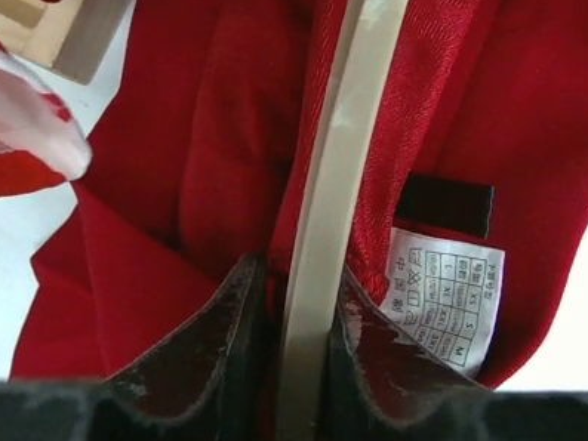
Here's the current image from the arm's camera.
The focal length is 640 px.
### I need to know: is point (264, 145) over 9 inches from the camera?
No.

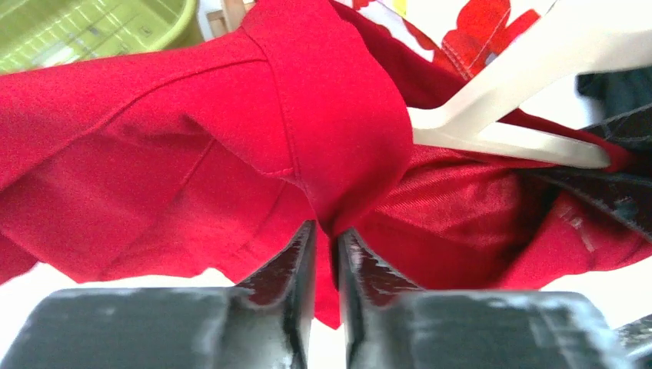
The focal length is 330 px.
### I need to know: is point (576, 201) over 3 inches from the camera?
Yes.

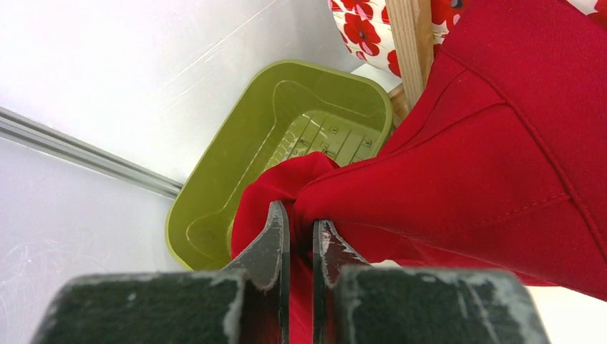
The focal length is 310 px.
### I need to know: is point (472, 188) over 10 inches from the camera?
No.

